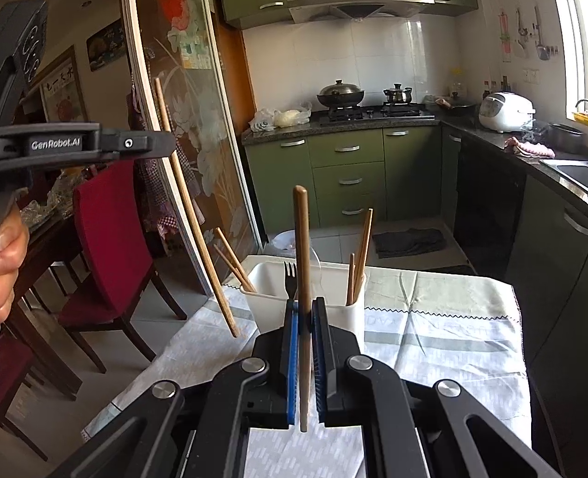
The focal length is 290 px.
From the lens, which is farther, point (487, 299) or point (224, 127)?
point (224, 127)

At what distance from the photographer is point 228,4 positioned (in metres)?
1.351

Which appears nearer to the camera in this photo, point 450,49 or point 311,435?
point 311,435

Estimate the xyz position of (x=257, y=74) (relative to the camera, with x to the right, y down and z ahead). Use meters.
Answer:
(-0.290, -1.283, 1.949)

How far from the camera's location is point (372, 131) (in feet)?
5.243

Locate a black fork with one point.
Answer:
(290, 280)

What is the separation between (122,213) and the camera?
106.1 cm

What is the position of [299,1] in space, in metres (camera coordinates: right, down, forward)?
(0.024, -1.436, 1.282)

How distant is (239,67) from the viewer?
5.896 feet

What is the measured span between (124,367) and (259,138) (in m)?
1.580

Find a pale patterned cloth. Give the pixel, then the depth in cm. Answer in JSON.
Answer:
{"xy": [442, 352], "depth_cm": 36.5}

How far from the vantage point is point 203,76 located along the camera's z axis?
1.245 metres

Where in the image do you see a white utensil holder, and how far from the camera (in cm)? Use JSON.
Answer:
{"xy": [343, 316], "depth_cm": 29.1}

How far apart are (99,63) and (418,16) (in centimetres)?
282.9

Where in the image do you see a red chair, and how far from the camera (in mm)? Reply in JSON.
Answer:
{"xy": [113, 250], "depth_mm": 998}

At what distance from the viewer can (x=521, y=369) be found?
28.6cm

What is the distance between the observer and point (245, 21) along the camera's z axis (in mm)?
1538

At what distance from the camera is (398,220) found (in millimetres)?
1918

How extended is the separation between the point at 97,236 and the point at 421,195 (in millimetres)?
1856

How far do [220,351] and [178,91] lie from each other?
1.033m

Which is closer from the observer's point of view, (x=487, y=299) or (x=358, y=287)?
(x=358, y=287)
